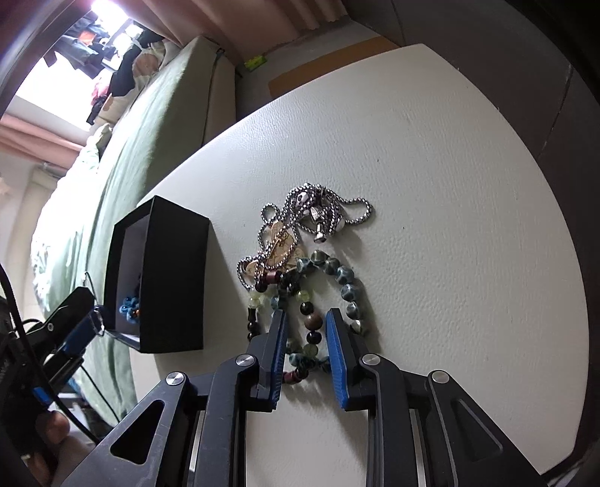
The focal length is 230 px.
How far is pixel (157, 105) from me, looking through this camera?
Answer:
Looks like 46.5 centimetres.
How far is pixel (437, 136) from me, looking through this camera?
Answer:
Looks like 10.8 centimetres.
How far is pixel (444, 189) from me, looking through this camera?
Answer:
Looks like 10.3 centimetres.
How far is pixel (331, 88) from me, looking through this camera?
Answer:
Looks like 15.4 centimetres.
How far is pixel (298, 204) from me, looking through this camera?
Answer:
Looks like 13.8 centimetres.
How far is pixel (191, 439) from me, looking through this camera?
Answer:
Looks like 4.9 centimetres.
